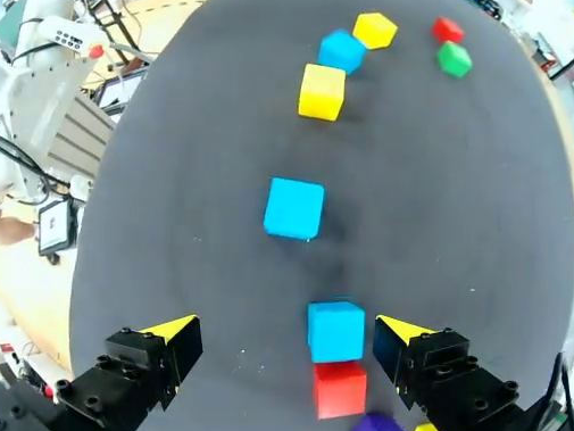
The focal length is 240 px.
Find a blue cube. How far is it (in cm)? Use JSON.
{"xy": [294, 200], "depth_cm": 13.0}
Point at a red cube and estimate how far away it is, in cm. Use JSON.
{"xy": [340, 382], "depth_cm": 12.0}
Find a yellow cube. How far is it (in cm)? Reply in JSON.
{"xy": [323, 83], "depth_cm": 14.2}
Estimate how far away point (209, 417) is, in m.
0.14
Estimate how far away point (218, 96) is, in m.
0.17
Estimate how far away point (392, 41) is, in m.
0.19
